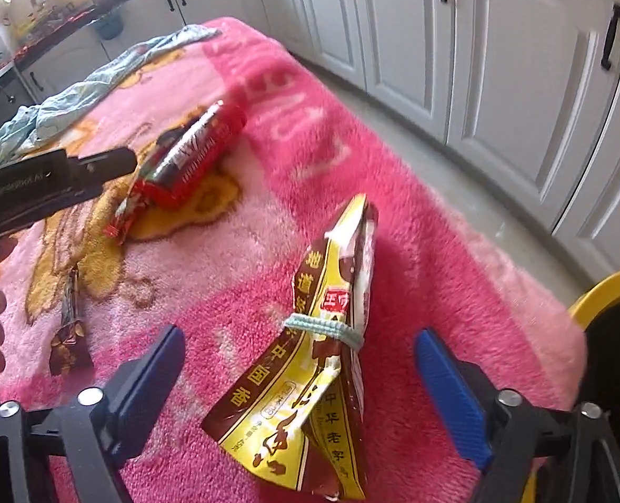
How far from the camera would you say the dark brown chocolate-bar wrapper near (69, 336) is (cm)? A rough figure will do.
It's 15 cm away.
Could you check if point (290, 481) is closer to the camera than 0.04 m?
no
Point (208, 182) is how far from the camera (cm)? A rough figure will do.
Somewhere near 21 cm.
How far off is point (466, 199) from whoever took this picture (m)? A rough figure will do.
That's 0.85 m.
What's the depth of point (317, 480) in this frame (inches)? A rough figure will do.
Approximately 3 in.
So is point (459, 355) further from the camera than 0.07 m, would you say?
yes
